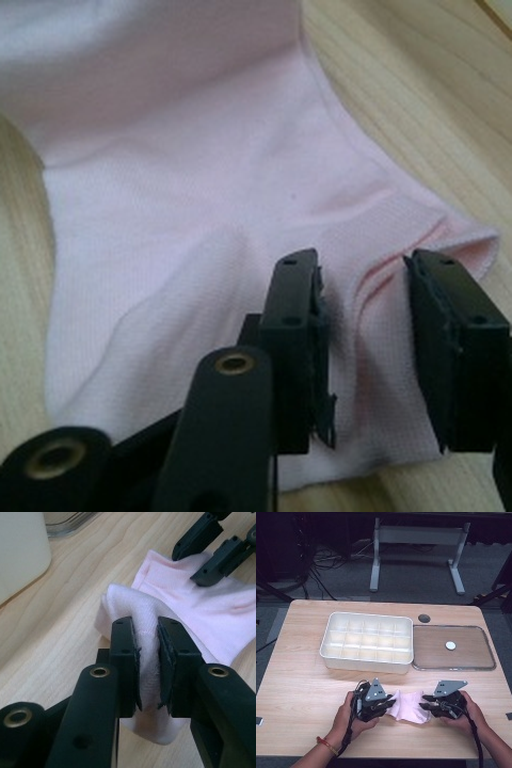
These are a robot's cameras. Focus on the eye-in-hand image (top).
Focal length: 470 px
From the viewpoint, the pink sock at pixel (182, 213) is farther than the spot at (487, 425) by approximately 4.7 cm.
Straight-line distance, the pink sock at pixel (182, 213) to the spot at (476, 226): 6.9 cm.
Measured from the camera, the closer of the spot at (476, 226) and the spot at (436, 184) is the spot at (476, 226).
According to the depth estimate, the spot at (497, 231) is 11.6 cm from the camera.
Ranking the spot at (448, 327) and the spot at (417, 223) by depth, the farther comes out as the spot at (417, 223).
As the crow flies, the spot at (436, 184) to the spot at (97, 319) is 9.6 cm.
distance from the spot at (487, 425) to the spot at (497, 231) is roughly 6.9 cm
